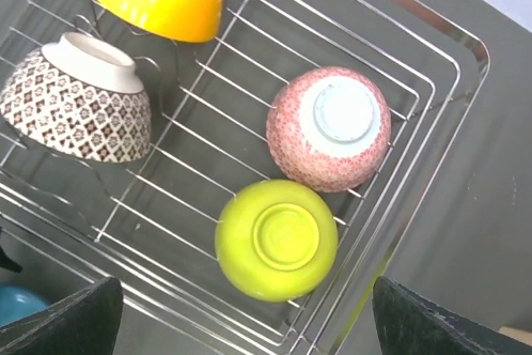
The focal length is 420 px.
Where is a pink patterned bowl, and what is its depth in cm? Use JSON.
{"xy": [329, 119], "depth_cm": 34.1}
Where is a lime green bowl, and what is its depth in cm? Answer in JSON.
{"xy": [275, 234], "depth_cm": 33.0}
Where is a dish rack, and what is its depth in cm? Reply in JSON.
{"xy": [135, 221], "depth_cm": 40.2}
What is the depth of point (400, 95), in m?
0.433
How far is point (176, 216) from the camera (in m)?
0.406
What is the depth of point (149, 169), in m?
0.405
